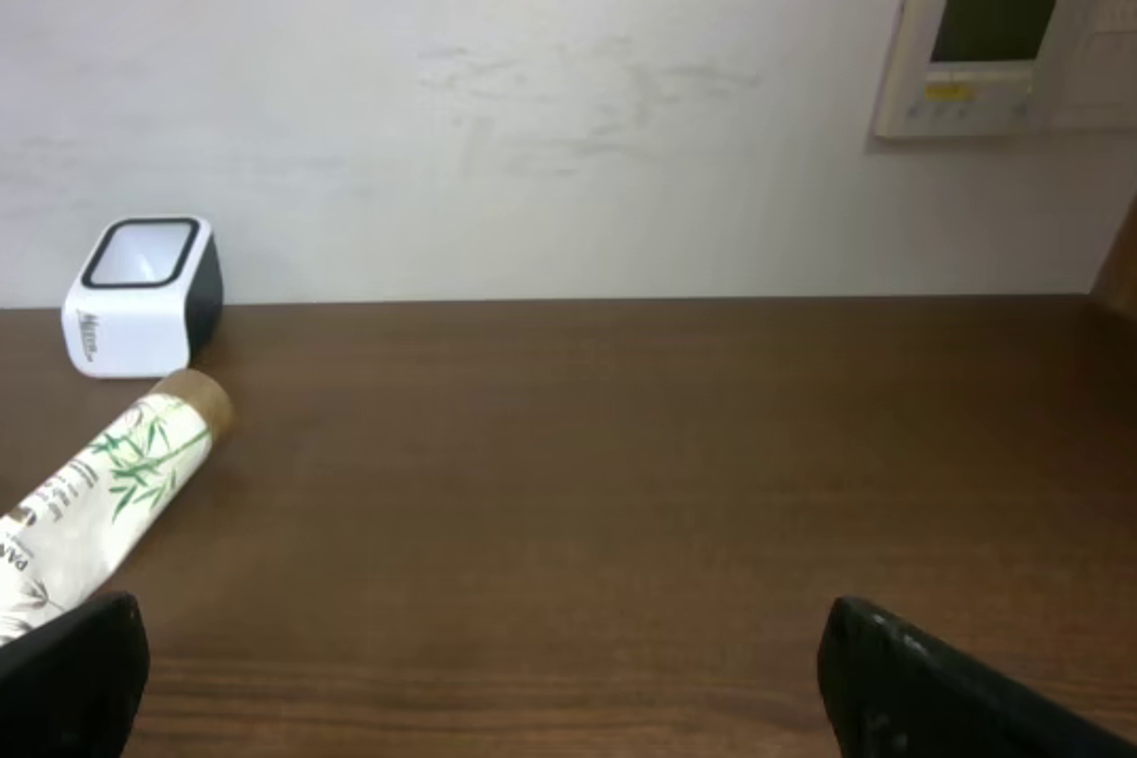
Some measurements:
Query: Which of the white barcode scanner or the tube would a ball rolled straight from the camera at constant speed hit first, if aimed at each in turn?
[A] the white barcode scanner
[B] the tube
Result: [B]
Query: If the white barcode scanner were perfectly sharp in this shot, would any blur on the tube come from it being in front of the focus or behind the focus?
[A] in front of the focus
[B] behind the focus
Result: [A]
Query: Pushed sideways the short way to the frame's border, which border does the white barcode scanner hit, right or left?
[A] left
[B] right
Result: [A]
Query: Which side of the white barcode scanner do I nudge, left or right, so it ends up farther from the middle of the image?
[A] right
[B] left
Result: [A]
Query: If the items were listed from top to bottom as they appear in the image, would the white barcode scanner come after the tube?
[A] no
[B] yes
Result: [A]
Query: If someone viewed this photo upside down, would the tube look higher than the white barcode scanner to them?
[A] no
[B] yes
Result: [B]
